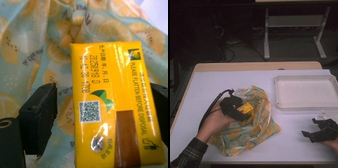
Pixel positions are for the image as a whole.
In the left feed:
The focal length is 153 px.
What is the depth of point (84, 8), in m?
0.142
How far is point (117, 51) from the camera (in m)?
0.076
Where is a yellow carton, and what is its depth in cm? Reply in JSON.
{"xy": [117, 105], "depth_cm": 8.2}
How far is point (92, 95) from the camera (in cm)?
6.9
